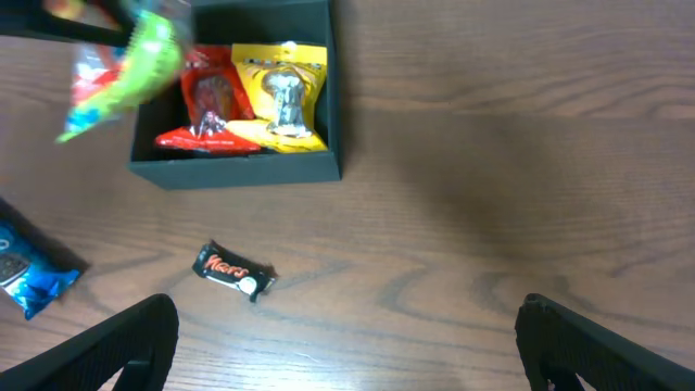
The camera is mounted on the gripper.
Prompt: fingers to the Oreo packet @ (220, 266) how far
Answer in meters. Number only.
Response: 0.291

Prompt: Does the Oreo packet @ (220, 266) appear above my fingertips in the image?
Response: yes

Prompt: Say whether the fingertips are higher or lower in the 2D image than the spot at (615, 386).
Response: higher

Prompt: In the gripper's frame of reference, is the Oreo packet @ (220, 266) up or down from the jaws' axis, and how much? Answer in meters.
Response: 0.143 down

